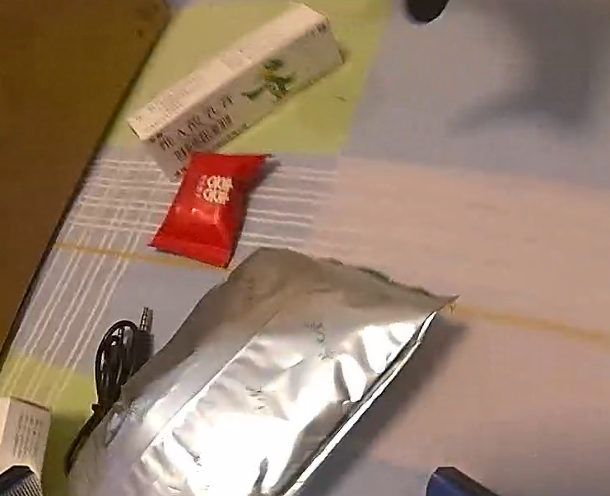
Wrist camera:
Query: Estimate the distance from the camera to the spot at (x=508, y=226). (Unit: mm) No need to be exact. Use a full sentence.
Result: The spot at (x=508, y=226) sits 266 mm from the camera.
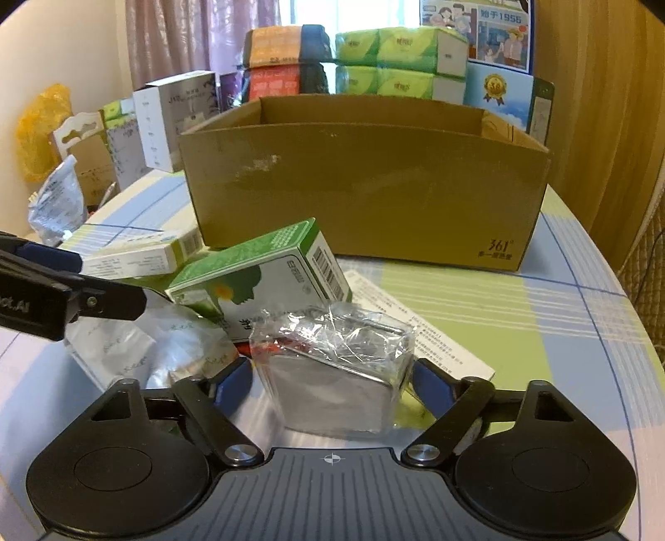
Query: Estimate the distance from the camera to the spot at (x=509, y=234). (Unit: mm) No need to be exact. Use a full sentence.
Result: The spot at (x=509, y=234) sits 250 mm from the camera.
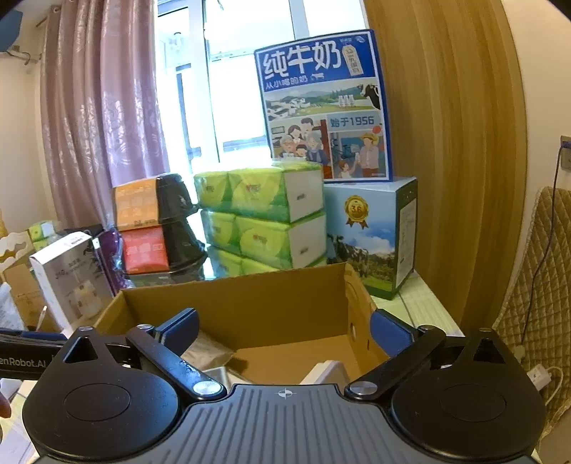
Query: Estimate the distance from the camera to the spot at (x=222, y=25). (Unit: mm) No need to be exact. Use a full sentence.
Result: The spot at (x=222, y=25) sits 1525 mm from the camera.
